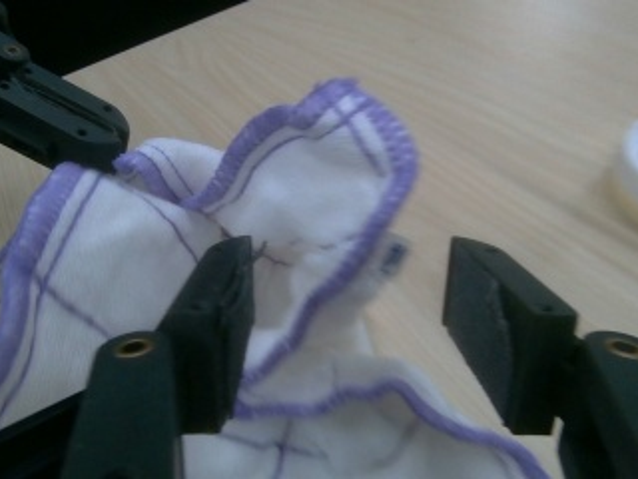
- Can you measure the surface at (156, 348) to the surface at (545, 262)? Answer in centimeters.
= 18.2
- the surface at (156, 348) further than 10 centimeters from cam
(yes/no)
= No.
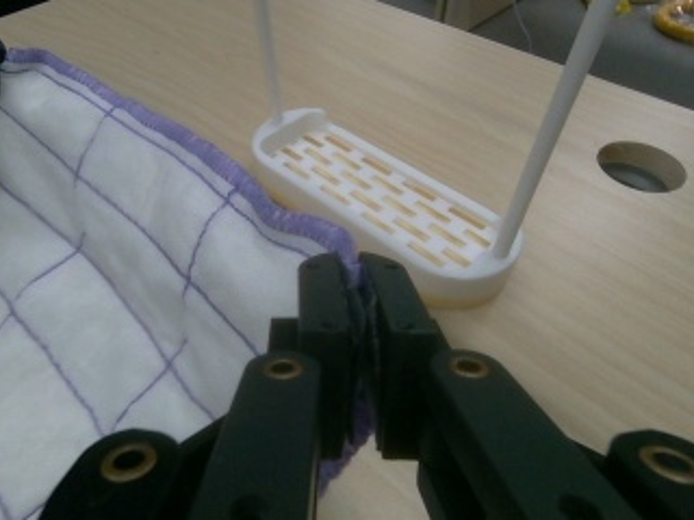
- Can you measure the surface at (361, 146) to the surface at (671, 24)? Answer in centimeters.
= 202.5
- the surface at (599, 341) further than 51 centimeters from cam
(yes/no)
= No.
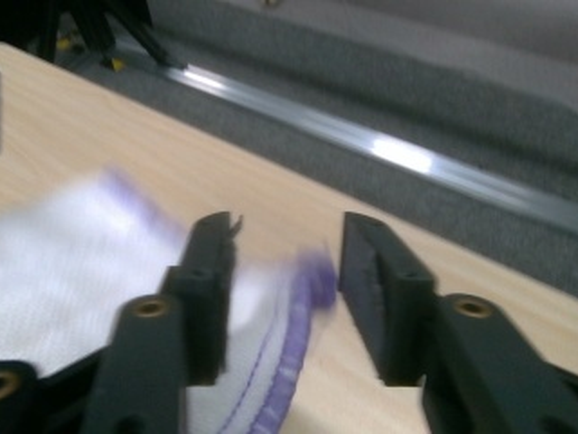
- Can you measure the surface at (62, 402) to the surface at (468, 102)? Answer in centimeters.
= 141.9
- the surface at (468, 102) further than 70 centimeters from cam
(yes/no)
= Yes.
